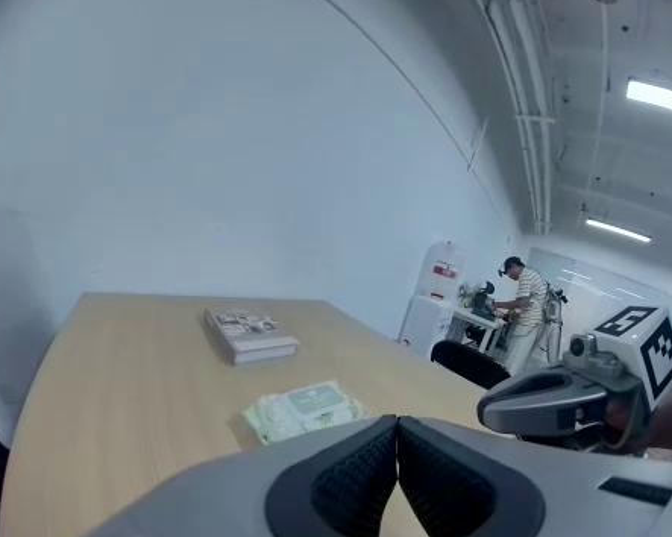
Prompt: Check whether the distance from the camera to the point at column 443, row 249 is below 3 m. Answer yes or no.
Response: Yes

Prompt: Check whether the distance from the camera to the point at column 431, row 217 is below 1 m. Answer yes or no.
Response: No

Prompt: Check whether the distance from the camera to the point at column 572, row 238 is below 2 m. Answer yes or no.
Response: No

